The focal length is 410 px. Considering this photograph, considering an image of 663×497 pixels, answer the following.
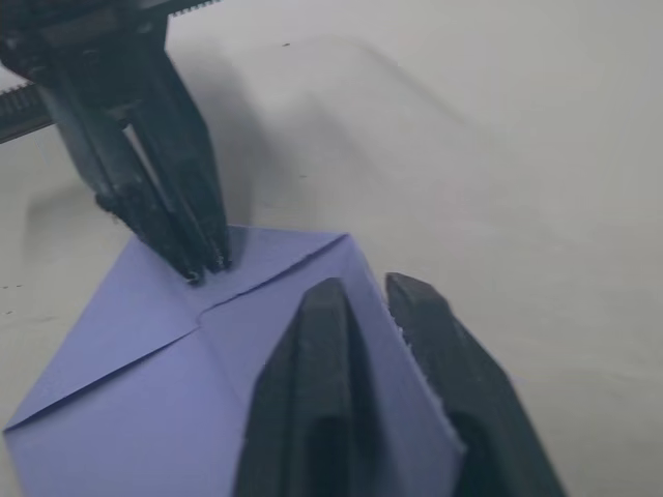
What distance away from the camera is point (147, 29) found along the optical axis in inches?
4.66

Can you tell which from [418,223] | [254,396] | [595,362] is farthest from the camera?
[418,223]

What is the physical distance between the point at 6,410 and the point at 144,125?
7.8 centimetres

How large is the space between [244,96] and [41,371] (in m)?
0.13

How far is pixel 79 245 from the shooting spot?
0.13 m

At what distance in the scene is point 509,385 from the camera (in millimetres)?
65

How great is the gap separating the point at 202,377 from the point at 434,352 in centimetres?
5.9

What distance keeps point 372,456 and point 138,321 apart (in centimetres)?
7.5

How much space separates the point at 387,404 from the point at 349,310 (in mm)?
22

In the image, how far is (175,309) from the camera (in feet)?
0.37

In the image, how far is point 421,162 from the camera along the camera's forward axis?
0.460 feet

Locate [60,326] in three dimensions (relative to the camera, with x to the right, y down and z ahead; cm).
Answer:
(-7.5, 2.3, 11.0)

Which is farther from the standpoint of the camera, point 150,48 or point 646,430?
point 150,48

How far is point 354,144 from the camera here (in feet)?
0.50

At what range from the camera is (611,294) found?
0.10m

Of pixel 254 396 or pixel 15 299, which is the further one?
pixel 15 299

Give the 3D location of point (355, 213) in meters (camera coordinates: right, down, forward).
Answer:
(0.007, -0.010, 0.127)

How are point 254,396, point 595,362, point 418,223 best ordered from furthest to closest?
point 418,223 → point 595,362 → point 254,396

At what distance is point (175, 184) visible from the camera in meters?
0.11

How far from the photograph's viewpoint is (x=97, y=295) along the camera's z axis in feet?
0.38

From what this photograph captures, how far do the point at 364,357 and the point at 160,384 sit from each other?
55 millimetres

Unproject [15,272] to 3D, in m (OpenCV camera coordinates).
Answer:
(-0.102, 0.009, 0.128)

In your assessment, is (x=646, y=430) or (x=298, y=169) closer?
(x=646, y=430)
